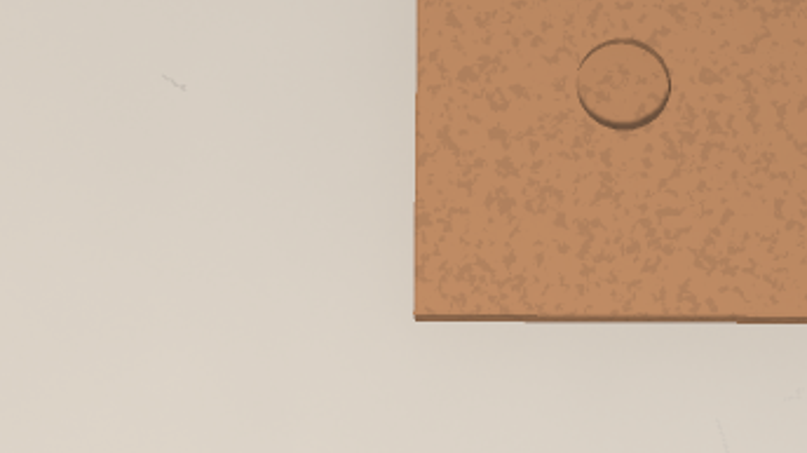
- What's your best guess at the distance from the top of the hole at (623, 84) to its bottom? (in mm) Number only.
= 3
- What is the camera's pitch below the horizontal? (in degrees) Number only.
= 79
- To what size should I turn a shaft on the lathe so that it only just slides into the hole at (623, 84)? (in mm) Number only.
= 15
